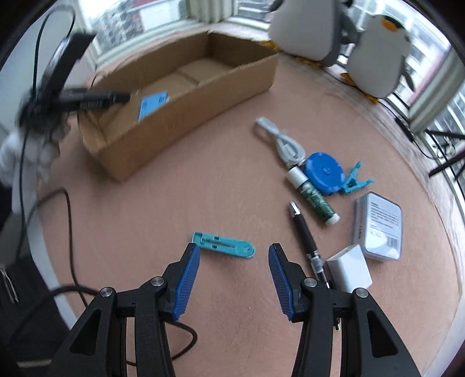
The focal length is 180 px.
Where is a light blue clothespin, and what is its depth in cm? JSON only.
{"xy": [238, 248], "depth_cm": 14.4}
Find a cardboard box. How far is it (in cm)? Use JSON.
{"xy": [207, 72], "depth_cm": 24.0}
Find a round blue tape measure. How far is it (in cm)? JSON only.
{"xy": [323, 170], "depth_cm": 17.3}
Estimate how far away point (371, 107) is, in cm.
24.7
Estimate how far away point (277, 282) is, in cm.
9.2
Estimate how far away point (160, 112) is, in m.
0.14
